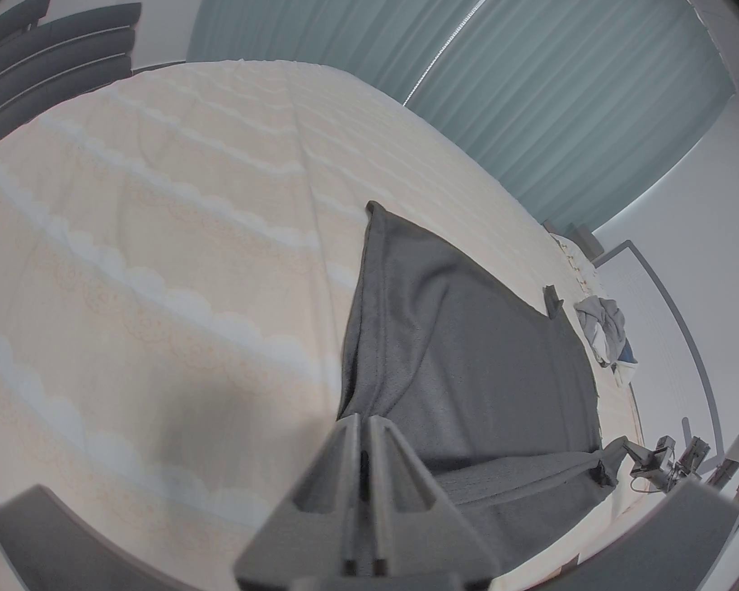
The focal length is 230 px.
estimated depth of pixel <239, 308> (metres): 0.12
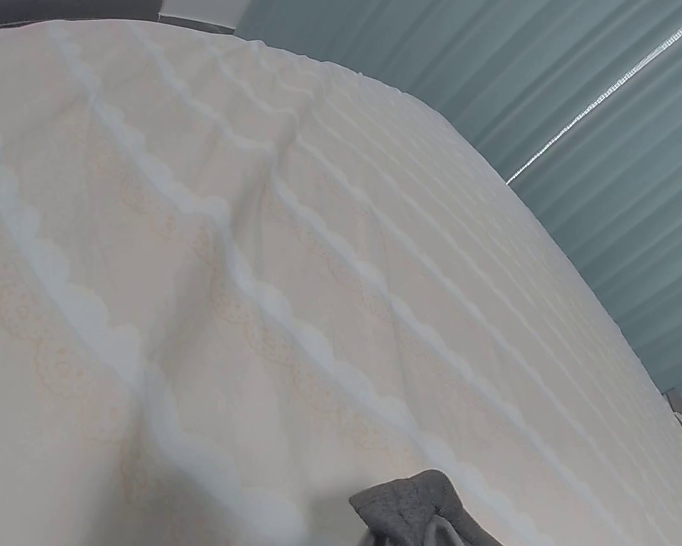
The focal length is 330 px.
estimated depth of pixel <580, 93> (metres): 1.06
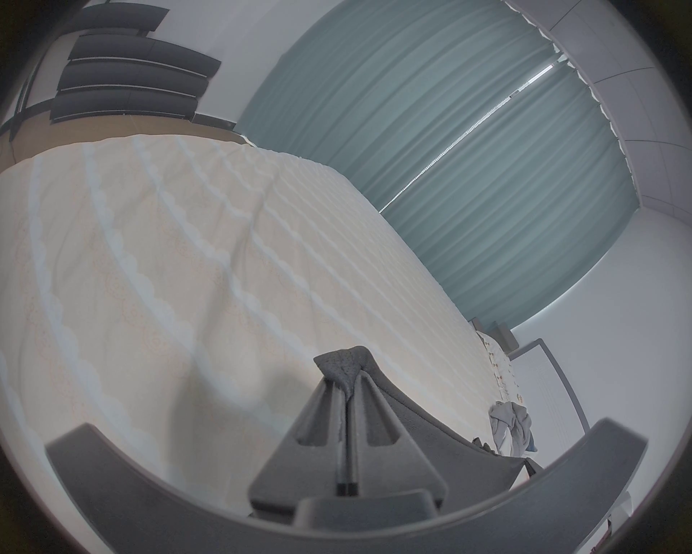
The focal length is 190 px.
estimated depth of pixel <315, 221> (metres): 0.38
